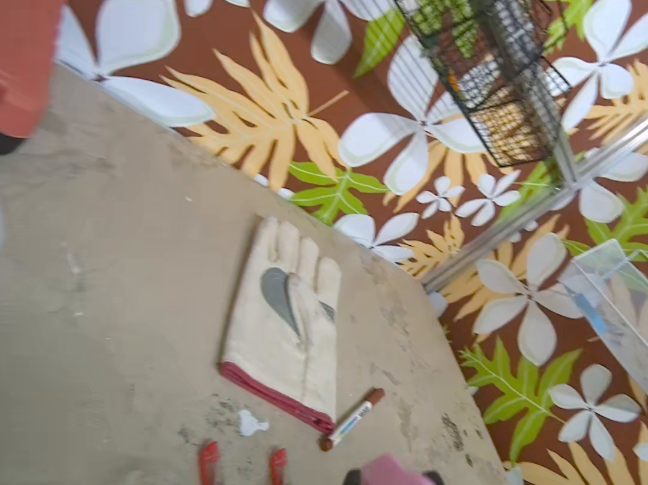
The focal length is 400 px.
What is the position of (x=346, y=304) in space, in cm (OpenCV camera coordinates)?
(3.5, 8.2, 56.6)

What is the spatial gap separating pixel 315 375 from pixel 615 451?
569mm

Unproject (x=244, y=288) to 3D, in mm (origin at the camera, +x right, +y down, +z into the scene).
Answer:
(-73, 44, 411)

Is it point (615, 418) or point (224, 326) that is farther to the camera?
point (615, 418)

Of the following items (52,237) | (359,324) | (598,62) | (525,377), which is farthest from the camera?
(525,377)

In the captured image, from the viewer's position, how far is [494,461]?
2.067 ft

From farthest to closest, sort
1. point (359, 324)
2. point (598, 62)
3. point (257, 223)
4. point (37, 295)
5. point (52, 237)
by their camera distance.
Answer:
point (598, 62) → point (359, 324) → point (257, 223) → point (52, 237) → point (37, 295)

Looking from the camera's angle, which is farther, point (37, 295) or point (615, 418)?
point (615, 418)

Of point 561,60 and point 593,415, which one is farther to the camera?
point 593,415

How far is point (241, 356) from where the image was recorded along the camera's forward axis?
0.35 metres

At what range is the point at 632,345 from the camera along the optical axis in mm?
550

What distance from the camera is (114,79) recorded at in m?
0.49

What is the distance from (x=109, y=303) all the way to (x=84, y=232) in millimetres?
58

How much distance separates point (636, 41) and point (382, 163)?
0.45 metres

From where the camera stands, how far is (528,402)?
71.7 cm

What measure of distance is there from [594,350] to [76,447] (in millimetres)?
766

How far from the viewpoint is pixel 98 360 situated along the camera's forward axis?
0.28 meters

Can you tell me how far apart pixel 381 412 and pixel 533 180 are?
57.3 cm

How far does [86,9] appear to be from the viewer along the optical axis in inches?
17.48

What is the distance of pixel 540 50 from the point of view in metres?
0.54

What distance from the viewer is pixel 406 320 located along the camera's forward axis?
2.275 feet

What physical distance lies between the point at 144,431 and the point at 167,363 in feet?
0.17

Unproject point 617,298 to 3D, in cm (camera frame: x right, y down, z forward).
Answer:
(54.4, 9.6, 66.2)
